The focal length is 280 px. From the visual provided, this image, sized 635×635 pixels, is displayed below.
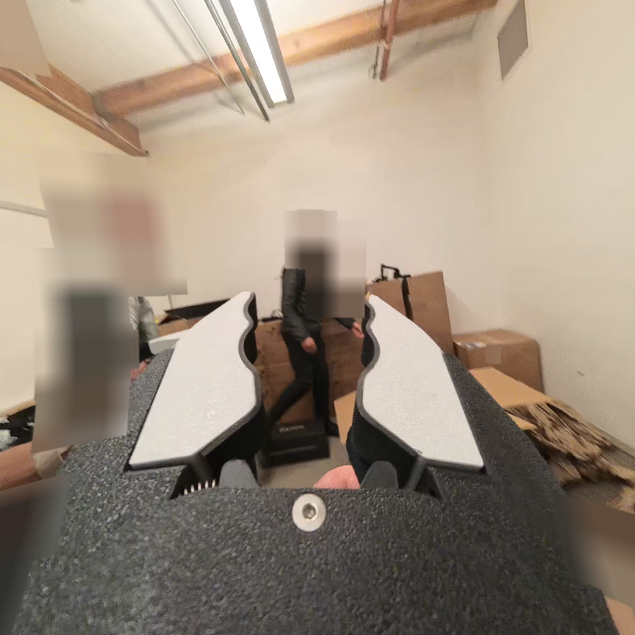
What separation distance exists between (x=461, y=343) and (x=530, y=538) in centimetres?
277.8

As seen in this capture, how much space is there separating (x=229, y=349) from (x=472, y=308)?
3209mm

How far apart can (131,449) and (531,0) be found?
308.5cm

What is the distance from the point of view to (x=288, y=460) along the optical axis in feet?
7.013

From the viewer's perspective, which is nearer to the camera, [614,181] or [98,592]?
[98,592]

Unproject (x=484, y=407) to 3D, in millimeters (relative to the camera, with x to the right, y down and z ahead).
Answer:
(44, 24, 74)

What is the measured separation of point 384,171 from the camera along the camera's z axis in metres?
2.764

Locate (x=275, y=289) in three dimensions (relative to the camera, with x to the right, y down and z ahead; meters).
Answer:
(-0.456, -0.308, 3.025)

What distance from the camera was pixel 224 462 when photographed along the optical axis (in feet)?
0.214

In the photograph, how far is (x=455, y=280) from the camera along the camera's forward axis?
111.89 inches

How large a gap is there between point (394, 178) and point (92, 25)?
8.261 feet

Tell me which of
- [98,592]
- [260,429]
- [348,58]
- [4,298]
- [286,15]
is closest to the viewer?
[98,592]

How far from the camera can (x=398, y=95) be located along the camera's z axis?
2672 millimetres

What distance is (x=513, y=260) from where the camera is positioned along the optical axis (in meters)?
2.470

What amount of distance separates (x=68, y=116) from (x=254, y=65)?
166.1 cm

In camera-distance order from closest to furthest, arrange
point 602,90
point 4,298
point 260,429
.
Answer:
point 260,429 < point 602,90 < point 4,298

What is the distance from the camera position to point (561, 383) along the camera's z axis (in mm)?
2150

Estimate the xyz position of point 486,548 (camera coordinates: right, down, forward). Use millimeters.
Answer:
(27, 37, 45)

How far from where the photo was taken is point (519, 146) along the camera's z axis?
2161 mm

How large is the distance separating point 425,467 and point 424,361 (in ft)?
0.113

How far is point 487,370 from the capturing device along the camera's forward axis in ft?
6.170

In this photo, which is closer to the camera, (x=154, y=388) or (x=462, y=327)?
(x=154, y=388)

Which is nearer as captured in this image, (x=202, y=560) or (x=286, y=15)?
(x=202, y=560)
